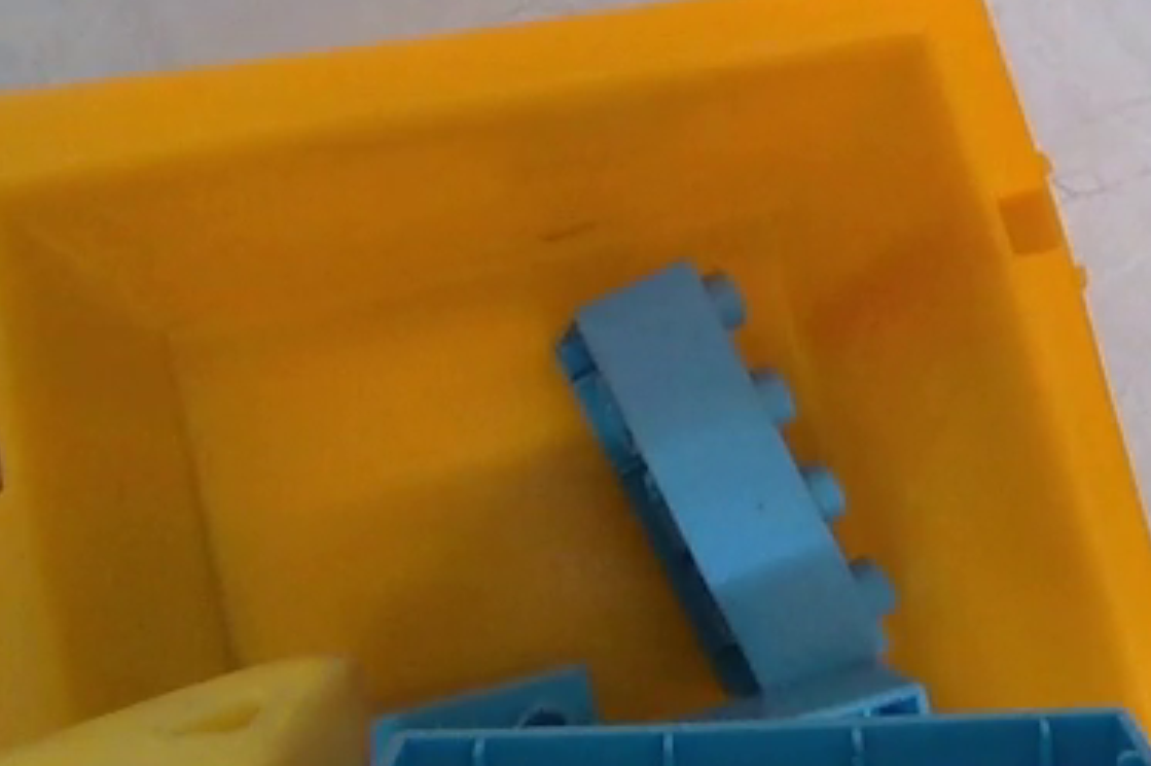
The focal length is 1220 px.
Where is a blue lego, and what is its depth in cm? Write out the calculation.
Pixel: (772, 600)
Opposite edges: (629, 287), (826, 673)
Span in pixels = √((826 − 629)² + (673 − 287)²) = 433 px
True span ≈ 6.0 cm
Depth = focal length × true span ÷ span in pixels = 1220 × 6.0 ÷ 433 = 16.9 cm
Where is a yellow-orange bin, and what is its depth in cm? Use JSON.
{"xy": [226, 322], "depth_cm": 17.5}
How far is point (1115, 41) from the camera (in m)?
0.244
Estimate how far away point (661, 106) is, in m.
0.145
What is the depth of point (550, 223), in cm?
17.6
